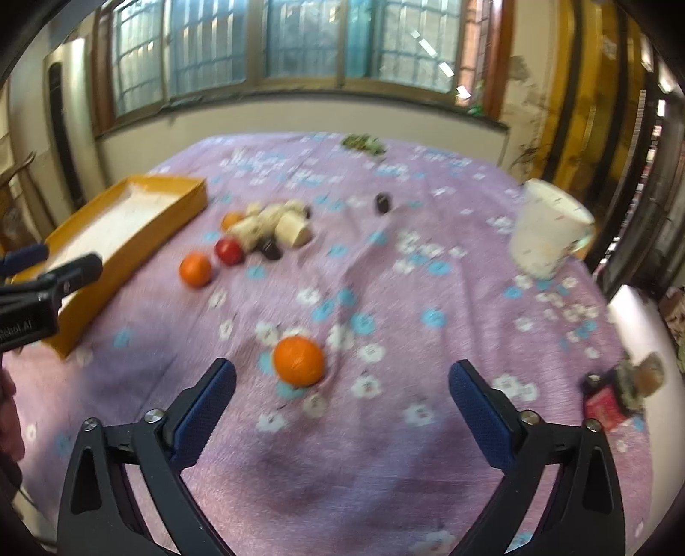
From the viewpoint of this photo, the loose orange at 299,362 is six inches away.
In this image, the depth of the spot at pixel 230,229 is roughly ten inches.
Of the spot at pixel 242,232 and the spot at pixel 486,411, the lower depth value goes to the spot at pixel 486,411.
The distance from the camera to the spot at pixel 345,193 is fifteen inches.
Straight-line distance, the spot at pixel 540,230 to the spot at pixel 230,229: fourteen inches.
